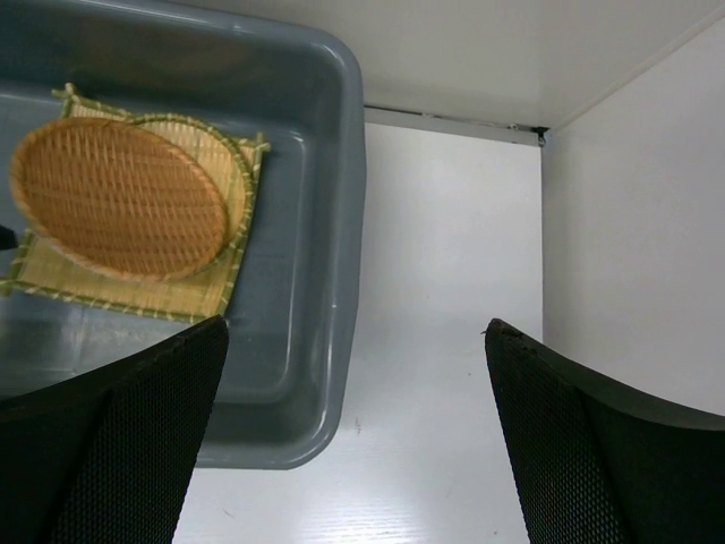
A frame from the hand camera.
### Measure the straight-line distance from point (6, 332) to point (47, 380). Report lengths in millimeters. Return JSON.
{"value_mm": 61}

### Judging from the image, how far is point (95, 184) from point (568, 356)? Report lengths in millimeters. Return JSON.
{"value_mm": 563}

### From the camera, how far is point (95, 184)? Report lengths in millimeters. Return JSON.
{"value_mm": 433}

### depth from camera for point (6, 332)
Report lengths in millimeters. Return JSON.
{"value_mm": 434}

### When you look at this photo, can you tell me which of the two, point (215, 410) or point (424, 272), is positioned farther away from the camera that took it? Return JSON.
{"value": "point (424, 272)"}

